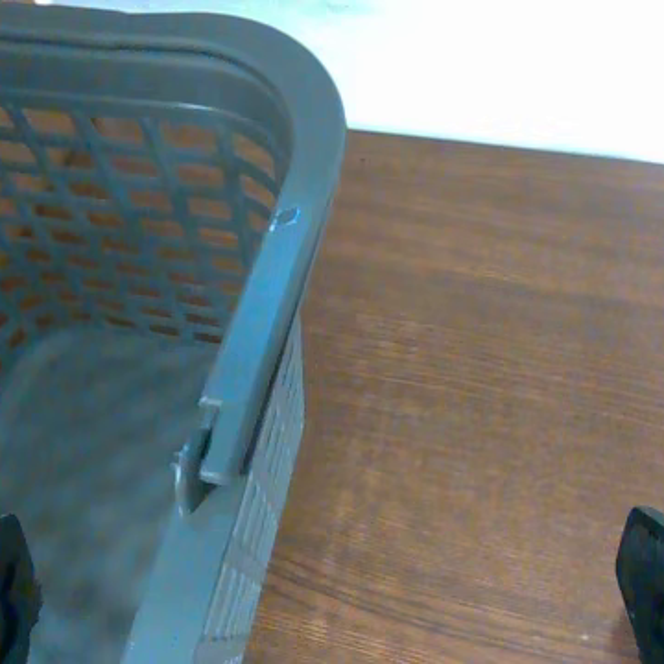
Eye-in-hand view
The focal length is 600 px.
How much lateral travel brings the tool tip in line with the grey lattice plastic basket at pixel (11, 279) (mm)?
=> Approximately 227 mm left.
fingertips to the grey lattice plastic basket at pixel (11, 279), forward component along the gripper's pointing direction only (mm)?
=> Estimated 331 mm.
